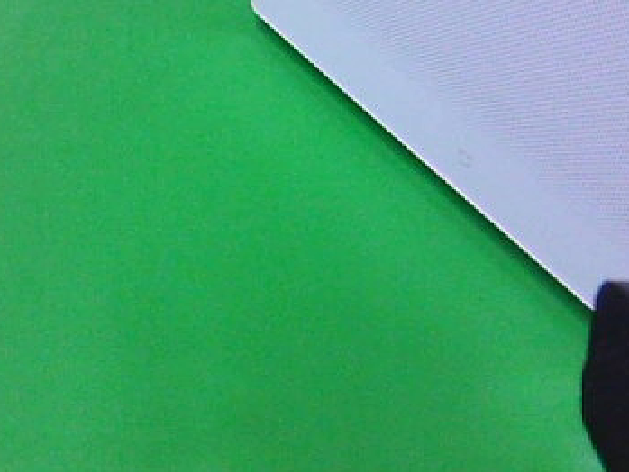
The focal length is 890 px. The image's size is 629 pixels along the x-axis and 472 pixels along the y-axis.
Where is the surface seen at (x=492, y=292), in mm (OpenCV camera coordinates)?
(85, 26, 447)

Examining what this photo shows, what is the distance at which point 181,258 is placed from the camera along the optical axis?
453mm

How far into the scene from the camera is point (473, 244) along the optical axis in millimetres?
464

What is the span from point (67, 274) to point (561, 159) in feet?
0.794

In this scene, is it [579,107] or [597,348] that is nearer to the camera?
[597,348]

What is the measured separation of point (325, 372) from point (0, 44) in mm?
299

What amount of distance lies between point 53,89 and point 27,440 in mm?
218

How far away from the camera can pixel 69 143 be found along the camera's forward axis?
496mm

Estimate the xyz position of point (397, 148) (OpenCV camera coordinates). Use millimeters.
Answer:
(46, -49, 499)

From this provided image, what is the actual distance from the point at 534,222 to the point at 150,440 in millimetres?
202

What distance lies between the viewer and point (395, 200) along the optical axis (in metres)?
0.479

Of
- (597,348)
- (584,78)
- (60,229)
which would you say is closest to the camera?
(597,348)

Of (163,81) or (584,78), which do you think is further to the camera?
(163,81)

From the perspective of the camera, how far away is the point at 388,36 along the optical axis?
444 millimetres

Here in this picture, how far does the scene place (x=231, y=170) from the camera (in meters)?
0.488

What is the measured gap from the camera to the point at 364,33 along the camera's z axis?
1.511ft

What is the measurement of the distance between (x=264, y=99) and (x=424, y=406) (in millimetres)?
202

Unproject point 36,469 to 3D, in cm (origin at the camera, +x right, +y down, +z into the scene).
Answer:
(-11.9, 9.9, 39.1)

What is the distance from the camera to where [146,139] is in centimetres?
49.9

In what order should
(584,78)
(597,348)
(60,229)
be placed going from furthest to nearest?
(60,229) → (584,78) → (597,348)

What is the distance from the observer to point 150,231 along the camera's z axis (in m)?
0.463

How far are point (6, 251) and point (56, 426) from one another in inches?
4.00

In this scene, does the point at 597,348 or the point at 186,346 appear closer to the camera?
the point at 597,348
